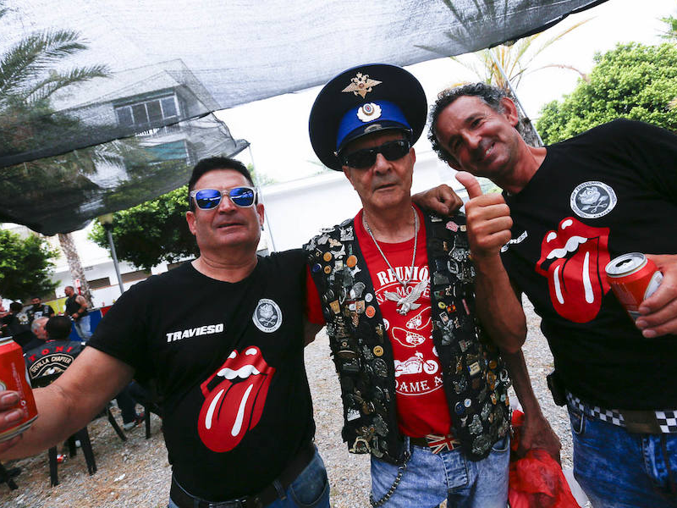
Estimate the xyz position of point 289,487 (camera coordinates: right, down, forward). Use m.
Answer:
(-0.24, 1.14, 1.70)

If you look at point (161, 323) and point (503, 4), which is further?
point (503, 4)

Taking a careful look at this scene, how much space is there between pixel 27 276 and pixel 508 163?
27.0 meters

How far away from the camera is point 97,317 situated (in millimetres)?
10595

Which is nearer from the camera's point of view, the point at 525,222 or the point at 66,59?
the point at 525,222

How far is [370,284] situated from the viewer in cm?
161

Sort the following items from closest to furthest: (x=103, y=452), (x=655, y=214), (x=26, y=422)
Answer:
(x=26, y=422) → (x=655, y=214) → (x=103, y=452)

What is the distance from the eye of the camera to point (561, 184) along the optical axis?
162 cm

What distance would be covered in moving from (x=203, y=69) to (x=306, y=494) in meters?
3.28

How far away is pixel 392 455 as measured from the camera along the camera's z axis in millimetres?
1538

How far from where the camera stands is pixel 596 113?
1292cm

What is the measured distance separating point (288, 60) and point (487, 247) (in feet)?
8.84

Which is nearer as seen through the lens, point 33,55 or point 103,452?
point 33,55

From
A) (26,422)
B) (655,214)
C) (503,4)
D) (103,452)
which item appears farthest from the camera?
(103,452)

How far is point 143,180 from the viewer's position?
5.35 metres

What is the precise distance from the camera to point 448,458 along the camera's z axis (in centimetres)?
153

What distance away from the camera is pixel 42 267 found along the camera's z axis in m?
21.5

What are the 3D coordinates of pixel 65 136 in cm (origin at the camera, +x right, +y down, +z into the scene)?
(-272, -117, 353)

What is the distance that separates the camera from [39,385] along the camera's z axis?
4.42m

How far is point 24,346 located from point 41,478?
82.3 inches

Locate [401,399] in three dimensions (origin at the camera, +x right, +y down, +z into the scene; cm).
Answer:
(29, 67, 158)

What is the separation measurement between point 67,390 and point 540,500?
2.13 metres

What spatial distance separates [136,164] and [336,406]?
4375mm
